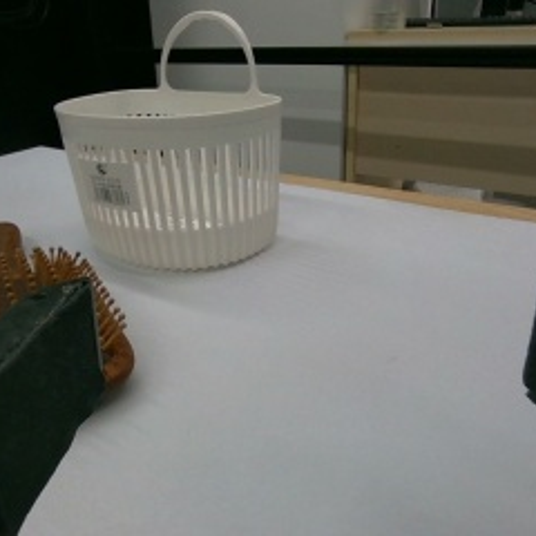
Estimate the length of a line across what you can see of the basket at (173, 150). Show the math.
Real span ≈ 13.8 cm
Edge pixels: (74, 175), (279, 119)
Span in the image = sqrt((279 - 74)^2 + (175 - 119)^2) = 213 px
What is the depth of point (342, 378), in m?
0.221
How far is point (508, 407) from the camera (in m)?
0.201
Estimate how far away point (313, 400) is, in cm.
20.9
